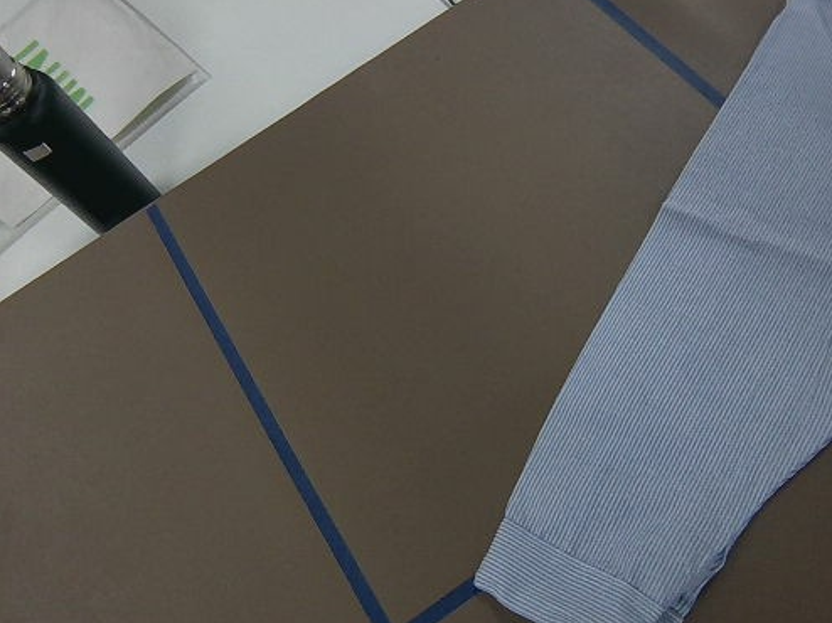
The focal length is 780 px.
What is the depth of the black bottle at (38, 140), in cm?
62.0
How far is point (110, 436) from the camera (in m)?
0.57
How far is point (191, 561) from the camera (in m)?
0.52
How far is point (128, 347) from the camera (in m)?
0.60
